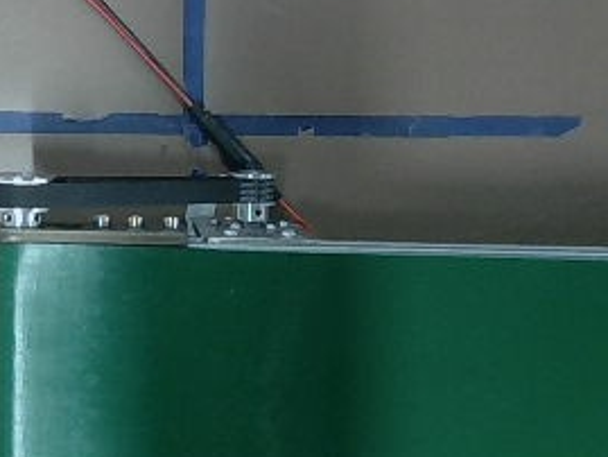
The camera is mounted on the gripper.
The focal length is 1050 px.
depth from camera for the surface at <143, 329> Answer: The camera is 0.427 m from the surface at <143, 329>.
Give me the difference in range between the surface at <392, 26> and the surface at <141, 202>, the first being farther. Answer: It's 0.070 m farther away.
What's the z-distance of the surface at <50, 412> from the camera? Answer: About 0.425 m from the camera.
